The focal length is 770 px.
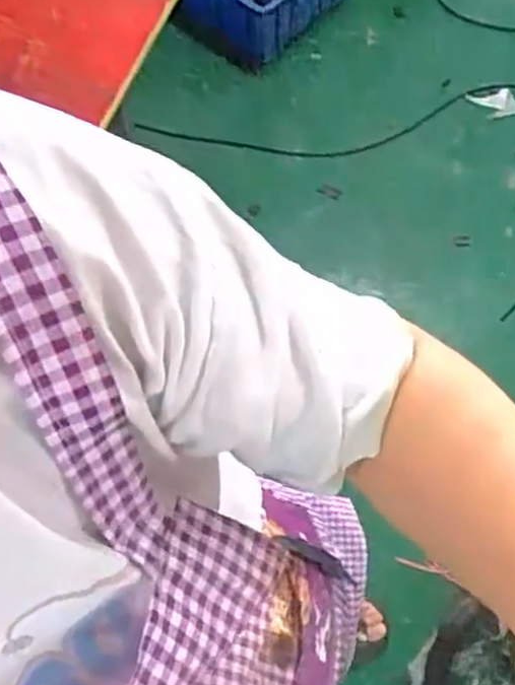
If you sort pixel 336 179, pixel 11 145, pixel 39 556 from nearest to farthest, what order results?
pixel 11 145
pixel 39 556
pixel 336 179

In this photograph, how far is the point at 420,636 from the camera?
135.1 cm

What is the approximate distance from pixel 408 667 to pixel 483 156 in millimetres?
1138

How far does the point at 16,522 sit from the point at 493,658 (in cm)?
128.2

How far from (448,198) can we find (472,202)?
62mm

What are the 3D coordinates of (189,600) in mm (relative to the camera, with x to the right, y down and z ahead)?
(-26, 100, 302)

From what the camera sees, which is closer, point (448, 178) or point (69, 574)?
point (69, 574)

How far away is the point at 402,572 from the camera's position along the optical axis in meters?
1.373

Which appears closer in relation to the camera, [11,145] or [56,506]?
[11,145]

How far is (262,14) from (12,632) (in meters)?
1.803

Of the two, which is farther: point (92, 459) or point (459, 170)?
point (459, 170)

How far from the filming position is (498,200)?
5.534 feet

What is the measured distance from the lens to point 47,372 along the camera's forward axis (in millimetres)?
232

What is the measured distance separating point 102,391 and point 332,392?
10.8cm

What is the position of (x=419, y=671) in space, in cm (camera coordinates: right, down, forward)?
(28.4, 57.8, 134.3)

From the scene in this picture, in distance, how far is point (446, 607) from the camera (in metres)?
1.350

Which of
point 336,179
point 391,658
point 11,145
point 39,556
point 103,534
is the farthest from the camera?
point 336,179

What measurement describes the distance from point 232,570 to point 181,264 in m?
0.133

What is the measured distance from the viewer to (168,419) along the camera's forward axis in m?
0.287

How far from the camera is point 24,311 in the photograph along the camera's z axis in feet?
0.731

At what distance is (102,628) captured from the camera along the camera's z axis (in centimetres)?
29.6

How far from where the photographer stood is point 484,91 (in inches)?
73.43

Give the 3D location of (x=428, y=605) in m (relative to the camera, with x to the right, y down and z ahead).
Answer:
(0.301, 0.464, 1.350)
